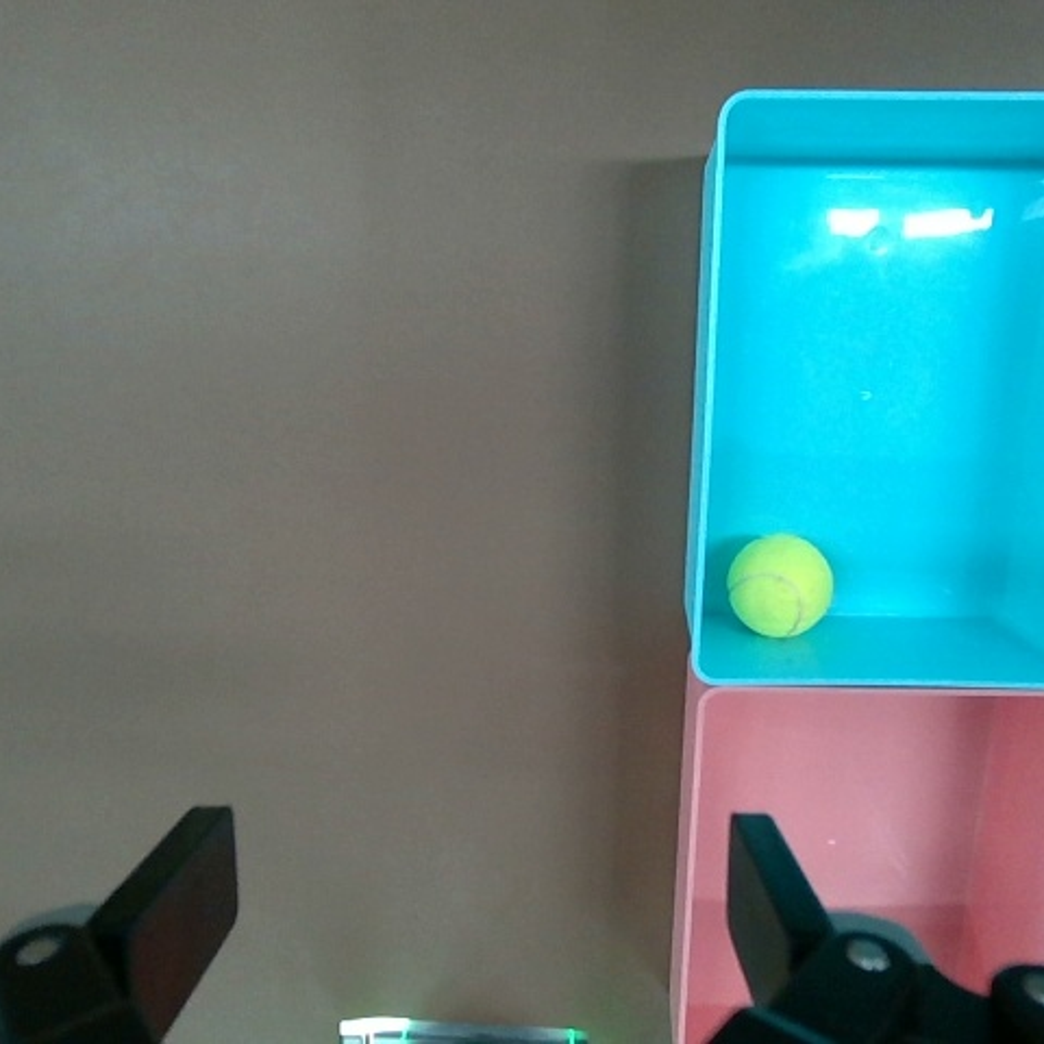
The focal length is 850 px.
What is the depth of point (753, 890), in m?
0.130
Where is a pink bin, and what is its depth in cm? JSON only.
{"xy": [927, 805], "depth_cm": 60.2}
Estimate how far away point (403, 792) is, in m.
0.610
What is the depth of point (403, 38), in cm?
50.8
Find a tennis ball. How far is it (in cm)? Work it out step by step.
Position in the image: (779, 575)
Edges: (727, 585), (831, 585)
Size in the image = 831 - 727 = 104 px
Real size ≈ 6.4 cm
Depth = focal length × real size / size in the image = 850 × 6.4 / 104 = 52.3 cm
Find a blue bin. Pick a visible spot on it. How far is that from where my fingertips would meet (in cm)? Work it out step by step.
Where the fingertips would meet: pixel (489, 831), depth ≈ 16.4 cm
Blue bin: pixel (934, 288), depth ≈ 53.3 cm
Forward = object depth - fingertip depth = 53.3 - 16.4 = 36.9 cm
Right of the fingertips ≈ 25.9 cm
Down from the fingertips ≈ -21.1 cm
Distance = √(forward² + right² + down²) = √(36.9² + 25.9² + (-21.1)²) = 49.8 cm
